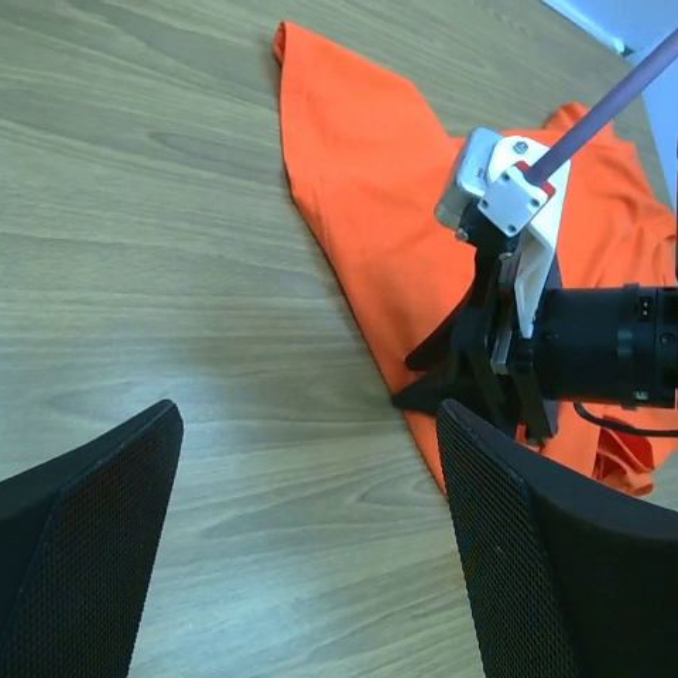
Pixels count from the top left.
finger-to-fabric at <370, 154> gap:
303 millimeters.
